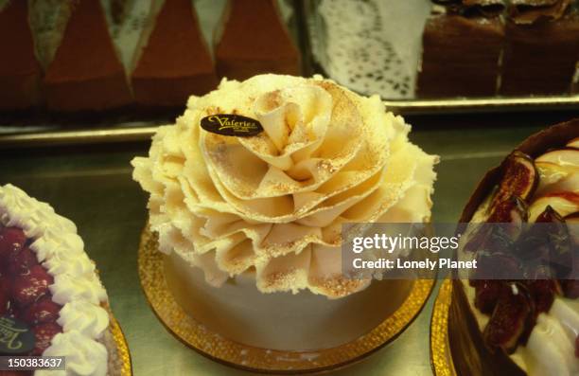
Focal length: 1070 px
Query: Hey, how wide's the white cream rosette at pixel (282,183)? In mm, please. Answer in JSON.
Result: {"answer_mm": 190}
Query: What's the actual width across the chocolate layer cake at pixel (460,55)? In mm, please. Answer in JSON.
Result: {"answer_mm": 75}
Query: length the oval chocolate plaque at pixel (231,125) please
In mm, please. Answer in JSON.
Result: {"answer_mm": 41}
